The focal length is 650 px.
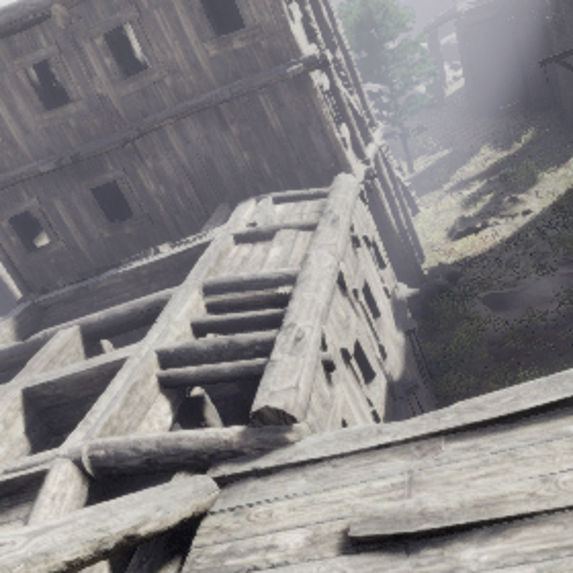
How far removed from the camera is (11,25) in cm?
1693

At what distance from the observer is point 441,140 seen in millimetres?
37135

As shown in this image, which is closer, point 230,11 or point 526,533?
point 526,533

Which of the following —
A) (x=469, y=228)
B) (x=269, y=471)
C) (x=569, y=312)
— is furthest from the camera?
(x=469, y=228)

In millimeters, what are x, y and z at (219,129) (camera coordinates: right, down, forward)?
(-1358, -3426, 16730)

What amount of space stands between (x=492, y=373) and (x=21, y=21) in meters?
13.1

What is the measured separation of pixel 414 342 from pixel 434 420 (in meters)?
8.68

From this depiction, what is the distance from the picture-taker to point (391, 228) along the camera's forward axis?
1893 centimetres

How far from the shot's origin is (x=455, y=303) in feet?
64.1

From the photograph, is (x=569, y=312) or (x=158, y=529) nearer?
(x=158, y=529)

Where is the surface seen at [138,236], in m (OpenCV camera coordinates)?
(-3.58, -1.06, 18.15)

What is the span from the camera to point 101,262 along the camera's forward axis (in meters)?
18.6

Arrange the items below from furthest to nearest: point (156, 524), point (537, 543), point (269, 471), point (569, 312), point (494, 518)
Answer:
point (569, 312), point (269, 471), point (156, 524), point (494, 518), point (537, 543)

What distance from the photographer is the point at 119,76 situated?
1680 cm

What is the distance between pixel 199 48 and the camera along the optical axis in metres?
16.2

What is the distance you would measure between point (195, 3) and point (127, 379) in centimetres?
1013

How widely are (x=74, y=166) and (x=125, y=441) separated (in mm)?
12036

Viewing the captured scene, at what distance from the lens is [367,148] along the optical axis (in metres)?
20.1

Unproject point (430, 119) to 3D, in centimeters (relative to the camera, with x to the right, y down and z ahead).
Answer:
(937, -1015, 4308)

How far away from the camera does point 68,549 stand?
14.9 ft

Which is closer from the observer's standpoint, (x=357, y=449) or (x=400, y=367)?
(x=357, y=449)

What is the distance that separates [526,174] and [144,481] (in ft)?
80.6

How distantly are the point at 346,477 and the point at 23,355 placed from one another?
7845 millimetres
